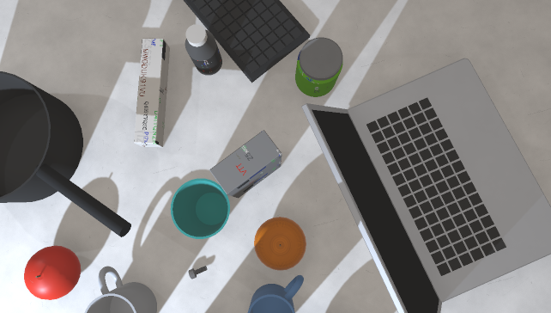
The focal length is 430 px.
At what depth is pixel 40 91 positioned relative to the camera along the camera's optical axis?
64.1 centimetres

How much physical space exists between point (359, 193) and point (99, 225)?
17.25 inches

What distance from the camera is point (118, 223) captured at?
0.571 metres

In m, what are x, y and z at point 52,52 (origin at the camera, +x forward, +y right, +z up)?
(0.750, -0.404, 0.189)

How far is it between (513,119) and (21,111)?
0.844 meters

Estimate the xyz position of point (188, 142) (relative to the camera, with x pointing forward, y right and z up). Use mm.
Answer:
(729, -150, 25)

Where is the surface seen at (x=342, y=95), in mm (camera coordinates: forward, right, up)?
(738, 115, 106)

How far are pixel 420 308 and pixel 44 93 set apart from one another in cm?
62.8

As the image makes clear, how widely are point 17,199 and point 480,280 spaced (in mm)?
729

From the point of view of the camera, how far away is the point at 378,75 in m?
0.742

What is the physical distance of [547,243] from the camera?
2.281ft

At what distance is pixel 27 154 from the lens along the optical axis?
0.723 meters

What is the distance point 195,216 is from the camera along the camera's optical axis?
2.293ft

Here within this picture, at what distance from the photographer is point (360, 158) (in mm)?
644

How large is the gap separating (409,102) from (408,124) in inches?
1.45

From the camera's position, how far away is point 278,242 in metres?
0.635

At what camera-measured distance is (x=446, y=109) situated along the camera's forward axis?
722 mm
